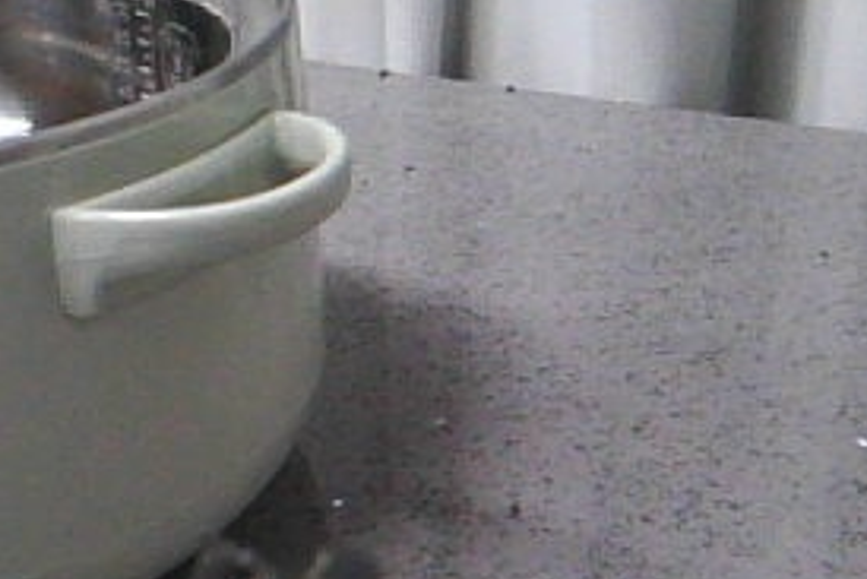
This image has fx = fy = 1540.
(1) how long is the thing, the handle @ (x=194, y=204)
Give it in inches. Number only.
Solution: 2.6
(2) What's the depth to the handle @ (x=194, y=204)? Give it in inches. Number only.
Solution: 12.9
